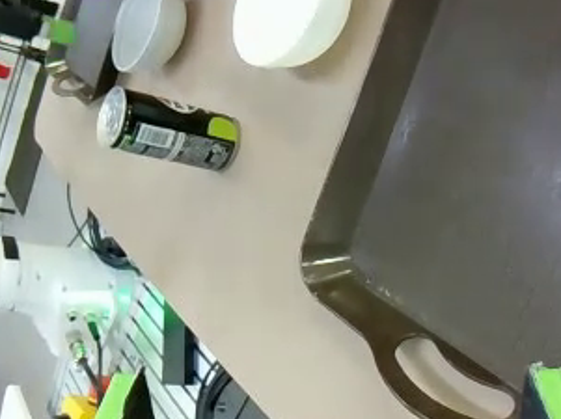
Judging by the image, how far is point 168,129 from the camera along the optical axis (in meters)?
0.55

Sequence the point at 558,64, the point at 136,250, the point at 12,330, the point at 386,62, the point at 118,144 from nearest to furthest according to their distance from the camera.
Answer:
the point at 558,64 < the point at 386,62 < the point at 118,144 < the point at 136,250 < the point at 12,330

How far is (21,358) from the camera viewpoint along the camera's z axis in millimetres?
3882

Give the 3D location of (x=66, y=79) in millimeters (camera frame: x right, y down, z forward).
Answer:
(-323, -193, 970)

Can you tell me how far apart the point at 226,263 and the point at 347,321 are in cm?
18.8

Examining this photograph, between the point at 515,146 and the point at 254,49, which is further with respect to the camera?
the point at 254,49

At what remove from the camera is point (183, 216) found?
64.9 centimetres

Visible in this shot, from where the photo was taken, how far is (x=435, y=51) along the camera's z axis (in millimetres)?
419

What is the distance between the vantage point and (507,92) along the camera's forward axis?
1.212ft

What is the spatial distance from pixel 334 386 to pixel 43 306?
0.69 meters

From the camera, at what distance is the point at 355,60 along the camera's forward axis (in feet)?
1.60

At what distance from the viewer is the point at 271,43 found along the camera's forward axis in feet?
1.61

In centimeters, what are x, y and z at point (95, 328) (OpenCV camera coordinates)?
(-29.1, 18.7, 103.0)

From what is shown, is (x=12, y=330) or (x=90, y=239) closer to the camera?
(x=90, y=239)

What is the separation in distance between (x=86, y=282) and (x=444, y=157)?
2.511 ft

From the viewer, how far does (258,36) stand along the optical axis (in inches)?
19.81

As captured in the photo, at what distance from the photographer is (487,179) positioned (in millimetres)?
373

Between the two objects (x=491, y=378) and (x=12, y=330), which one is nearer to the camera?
(x=491, y=378)

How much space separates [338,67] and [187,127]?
0.14 meters

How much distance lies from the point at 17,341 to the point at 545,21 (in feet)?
13.60

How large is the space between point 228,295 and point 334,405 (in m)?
0.16

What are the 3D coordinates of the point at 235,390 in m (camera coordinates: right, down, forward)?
(-0.053, 0.210, 0.767)

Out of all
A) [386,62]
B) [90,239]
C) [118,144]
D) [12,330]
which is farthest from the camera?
[12,330]
